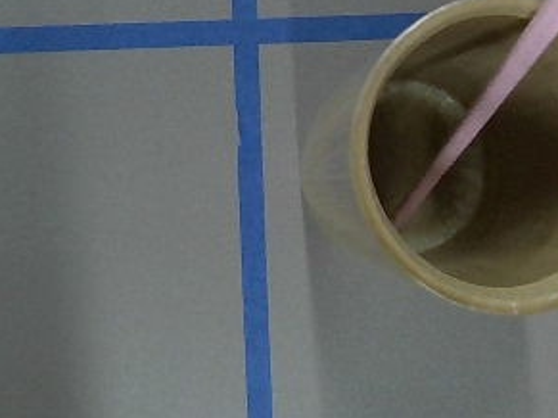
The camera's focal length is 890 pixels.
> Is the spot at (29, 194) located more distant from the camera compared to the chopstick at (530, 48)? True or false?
True
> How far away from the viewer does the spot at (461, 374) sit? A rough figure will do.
Maybe 36 cm.
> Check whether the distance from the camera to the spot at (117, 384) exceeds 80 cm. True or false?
False
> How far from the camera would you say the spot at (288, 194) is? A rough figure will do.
That's 35 cm.
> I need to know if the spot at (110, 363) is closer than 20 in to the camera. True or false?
True
